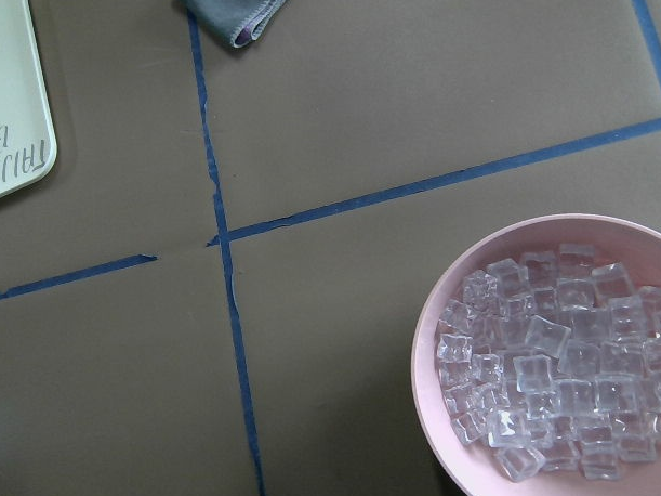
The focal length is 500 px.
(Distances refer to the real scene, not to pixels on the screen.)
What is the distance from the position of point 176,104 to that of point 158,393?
292 millimetres

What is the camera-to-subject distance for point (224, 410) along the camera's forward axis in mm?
465

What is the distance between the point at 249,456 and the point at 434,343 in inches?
8.17

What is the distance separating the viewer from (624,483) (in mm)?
339

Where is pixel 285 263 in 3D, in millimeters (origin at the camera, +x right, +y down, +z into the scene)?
(-42, 15, 468)

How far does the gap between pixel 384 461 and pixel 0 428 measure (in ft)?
1.327

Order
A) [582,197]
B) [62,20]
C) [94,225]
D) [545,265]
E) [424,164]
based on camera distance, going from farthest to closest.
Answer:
[62,20] > [94,225] > [424,164] > [582,197] > [545,265]

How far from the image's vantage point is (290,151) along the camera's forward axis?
0.482 metres

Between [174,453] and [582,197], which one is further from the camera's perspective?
[174,453]

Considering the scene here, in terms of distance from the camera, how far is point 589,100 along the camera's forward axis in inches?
16.46

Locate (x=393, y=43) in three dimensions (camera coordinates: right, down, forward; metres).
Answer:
(0.059, -0.192, 0.470)

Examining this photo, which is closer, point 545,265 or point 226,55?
point 545,265

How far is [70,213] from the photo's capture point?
0.537 metres

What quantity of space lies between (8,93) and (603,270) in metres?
0.642

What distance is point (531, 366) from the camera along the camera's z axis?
1.164ft

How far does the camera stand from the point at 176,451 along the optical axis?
471mm

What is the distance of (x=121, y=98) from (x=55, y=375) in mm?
298

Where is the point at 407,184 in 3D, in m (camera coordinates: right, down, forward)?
(0.069, -0.057, 0.449)

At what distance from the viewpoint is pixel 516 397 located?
355 mm

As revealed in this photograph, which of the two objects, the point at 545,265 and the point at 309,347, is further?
the point at 309,347

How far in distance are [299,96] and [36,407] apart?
41.5cm

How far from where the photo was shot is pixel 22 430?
0.517 m

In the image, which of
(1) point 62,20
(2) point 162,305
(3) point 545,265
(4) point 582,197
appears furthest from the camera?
(1) point 62,20
